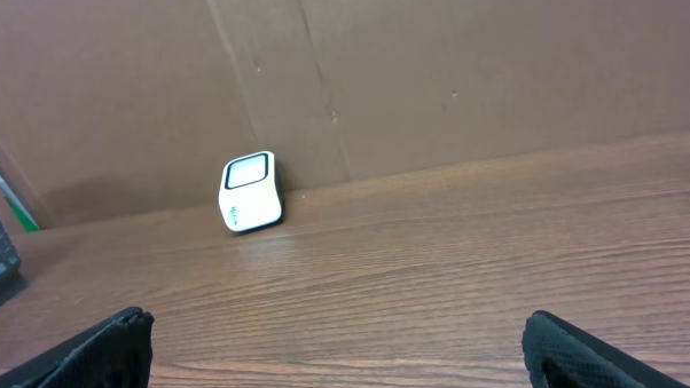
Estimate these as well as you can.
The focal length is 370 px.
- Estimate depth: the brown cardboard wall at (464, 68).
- Around 0.540 meters
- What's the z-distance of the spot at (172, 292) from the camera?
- Around 0.484 meters
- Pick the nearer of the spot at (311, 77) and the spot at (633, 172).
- The spot at (633, 172)
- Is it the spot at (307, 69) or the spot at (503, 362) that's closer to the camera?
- The spot at (503, 362)
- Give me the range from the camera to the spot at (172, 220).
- Around 0.712 meters
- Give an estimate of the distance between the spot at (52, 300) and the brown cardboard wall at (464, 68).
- Around 0.698 meters
